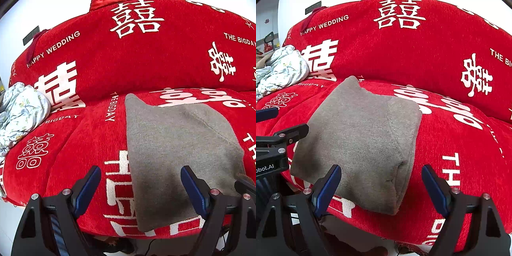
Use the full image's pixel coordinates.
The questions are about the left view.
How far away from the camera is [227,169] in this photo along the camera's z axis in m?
0.132

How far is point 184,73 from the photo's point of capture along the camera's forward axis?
0.463 meters

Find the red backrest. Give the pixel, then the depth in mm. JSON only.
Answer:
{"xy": [139, 65], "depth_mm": 476}

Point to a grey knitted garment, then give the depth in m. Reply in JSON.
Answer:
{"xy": [171, 150], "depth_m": 0.170}

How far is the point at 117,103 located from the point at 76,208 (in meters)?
0.478

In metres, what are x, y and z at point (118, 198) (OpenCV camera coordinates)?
(-0.021, 0.129, 0.195)

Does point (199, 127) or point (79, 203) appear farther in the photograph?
point (199, 127)

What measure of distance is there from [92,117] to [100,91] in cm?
17.8

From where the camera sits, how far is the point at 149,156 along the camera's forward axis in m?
0.169

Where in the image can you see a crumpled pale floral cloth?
(11,122)

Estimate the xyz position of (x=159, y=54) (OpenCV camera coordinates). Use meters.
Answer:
(0.128, -0.323, 0.447)

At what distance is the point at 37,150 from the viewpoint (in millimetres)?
356

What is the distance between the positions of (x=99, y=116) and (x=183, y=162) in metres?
0.341

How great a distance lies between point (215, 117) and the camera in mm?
197

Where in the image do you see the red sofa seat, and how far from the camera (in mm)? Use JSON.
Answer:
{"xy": [92, 150], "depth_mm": 290}

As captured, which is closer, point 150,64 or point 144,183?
point 144,183

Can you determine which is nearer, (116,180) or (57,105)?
(116,180)

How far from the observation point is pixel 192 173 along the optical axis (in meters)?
0.091

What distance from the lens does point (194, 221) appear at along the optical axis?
0.139m

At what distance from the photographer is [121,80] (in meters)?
0.511

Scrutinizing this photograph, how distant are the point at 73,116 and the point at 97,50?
0.342 meters
